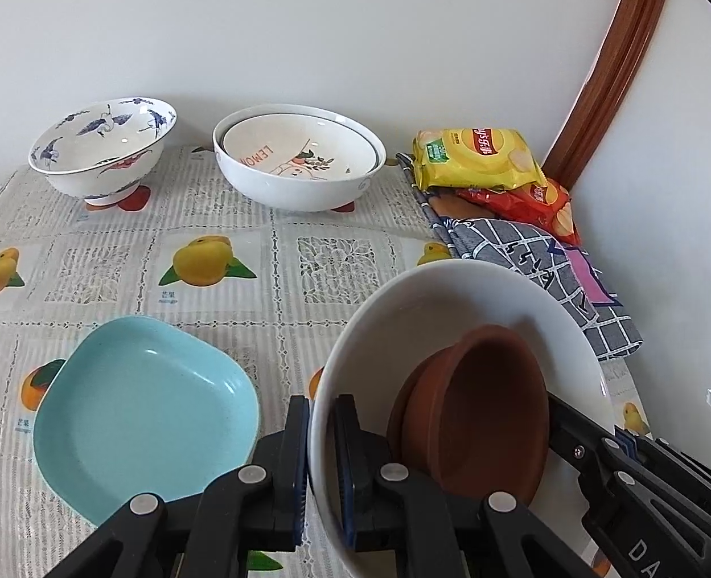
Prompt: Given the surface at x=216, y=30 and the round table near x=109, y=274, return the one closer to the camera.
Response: I'd say the round table near x=109, y=274.

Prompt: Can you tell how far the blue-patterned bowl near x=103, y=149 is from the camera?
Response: 341 mm, roughly.

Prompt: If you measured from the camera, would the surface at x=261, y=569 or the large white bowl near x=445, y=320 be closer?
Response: Going with the large white bowl near x=445, y=320.

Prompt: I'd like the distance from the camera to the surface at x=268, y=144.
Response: About 422 mm from the camera.

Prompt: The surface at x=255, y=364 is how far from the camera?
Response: Around 258 mm.

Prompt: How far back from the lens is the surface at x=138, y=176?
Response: Approximately 306 mm.

